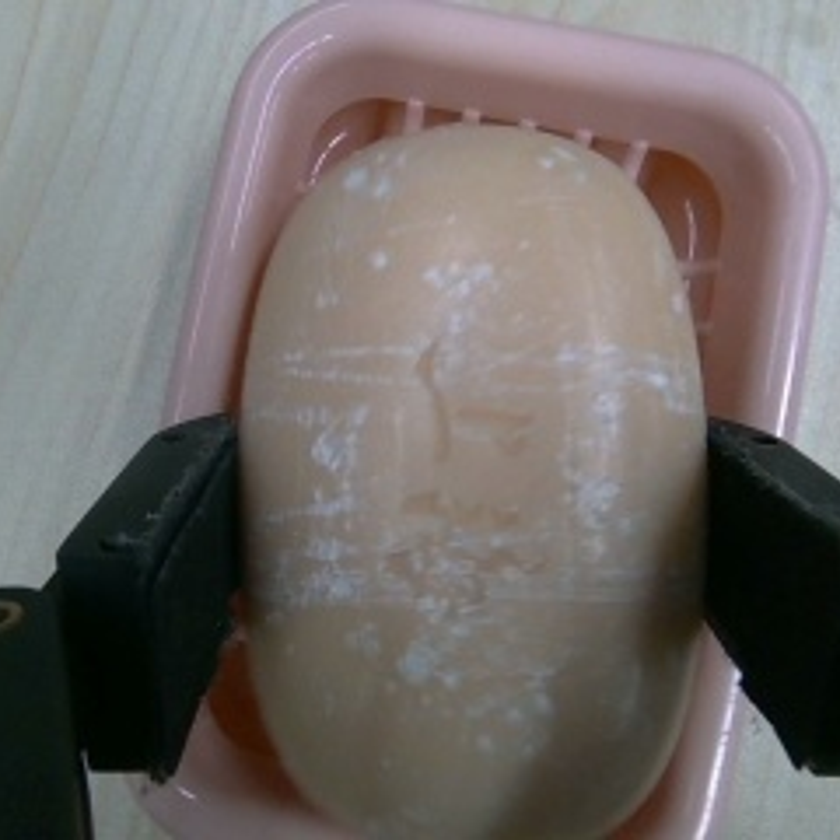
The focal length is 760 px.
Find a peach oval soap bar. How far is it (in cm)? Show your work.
Location: (470, 418)
Edge pixels: (243, 481), (701, 481)
Apparent span = 701 - 243 = 458 px
Actual span ~ 5.0 cm
Depth = focal length * actual span / apparent span = 760 * 5.0 / 458 = 8.3 cm
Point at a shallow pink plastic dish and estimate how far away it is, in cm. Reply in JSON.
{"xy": [372, 68], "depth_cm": 11.3}
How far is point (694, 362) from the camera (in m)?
0.09
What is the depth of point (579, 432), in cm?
7.6
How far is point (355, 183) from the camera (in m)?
0.09
